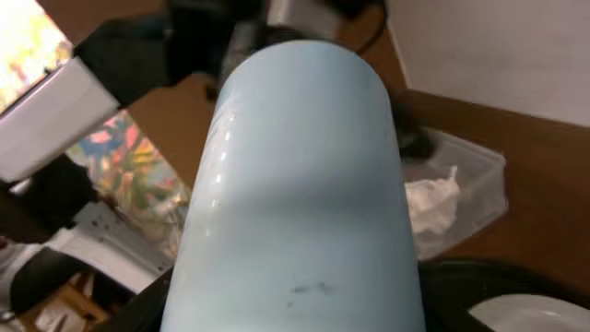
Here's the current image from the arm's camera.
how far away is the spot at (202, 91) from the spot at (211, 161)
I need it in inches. approximately 33.1 inches
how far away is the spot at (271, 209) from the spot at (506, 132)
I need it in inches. approximately 30.2 inches
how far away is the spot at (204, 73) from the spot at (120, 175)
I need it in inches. approximately 109.2 inches
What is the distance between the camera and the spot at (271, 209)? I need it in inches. approximately 2.4 inches
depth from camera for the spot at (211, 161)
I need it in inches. approximately 3.0 inches
